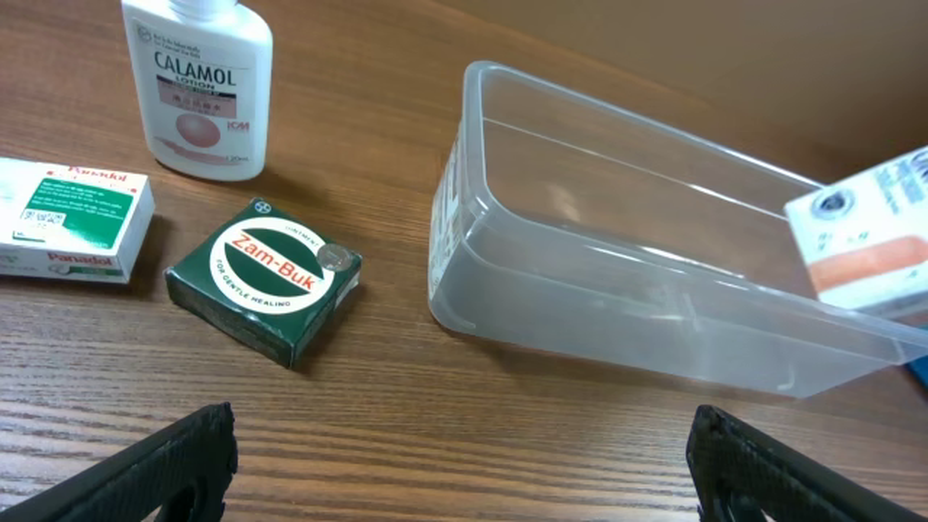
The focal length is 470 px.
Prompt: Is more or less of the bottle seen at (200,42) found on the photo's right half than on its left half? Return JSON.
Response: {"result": "less"}

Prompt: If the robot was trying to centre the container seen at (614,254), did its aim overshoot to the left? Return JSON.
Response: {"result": "yes"}

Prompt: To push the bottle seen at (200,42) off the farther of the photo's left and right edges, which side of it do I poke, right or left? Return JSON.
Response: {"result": "left"}

